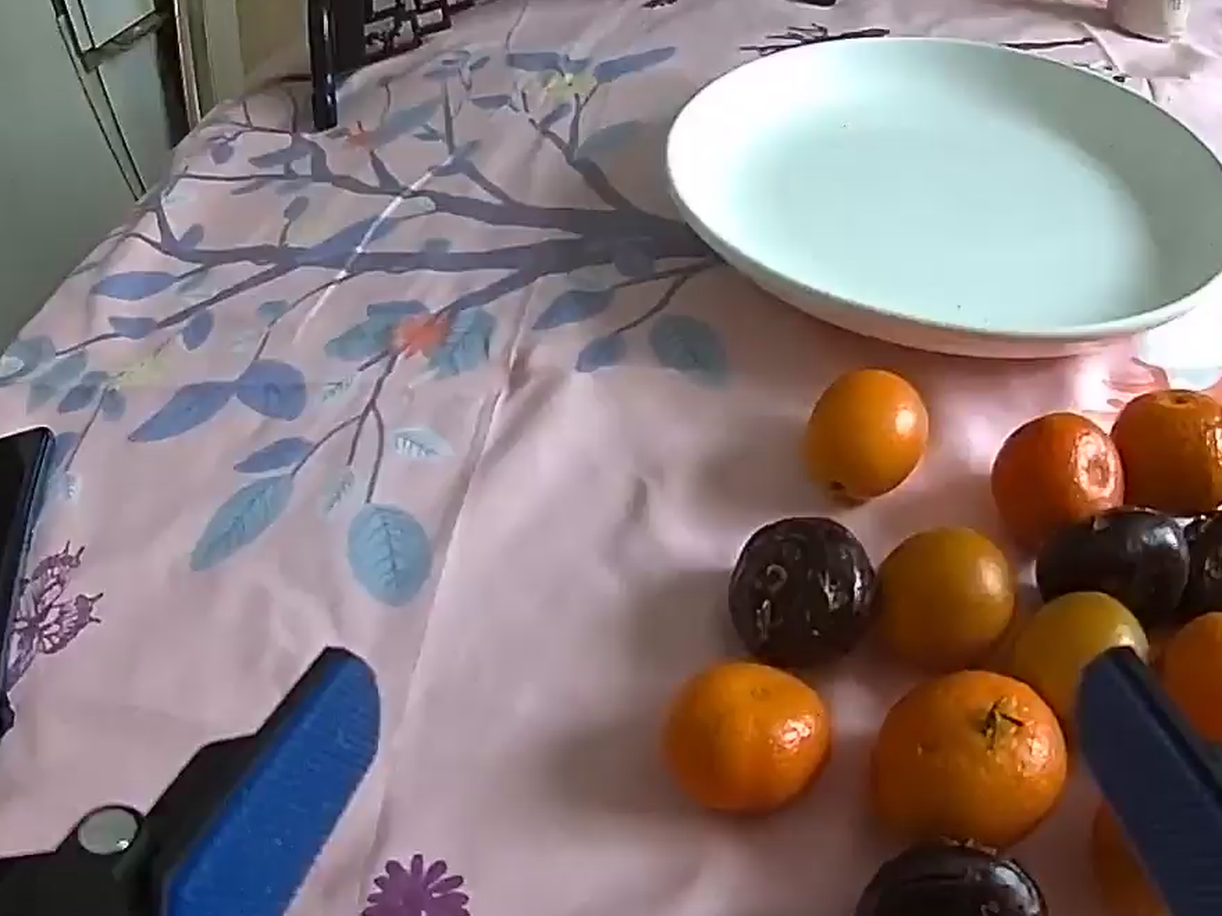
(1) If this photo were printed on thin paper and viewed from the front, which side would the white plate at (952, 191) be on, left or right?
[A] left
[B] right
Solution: B
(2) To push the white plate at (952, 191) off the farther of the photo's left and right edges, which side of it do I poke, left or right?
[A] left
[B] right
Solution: B
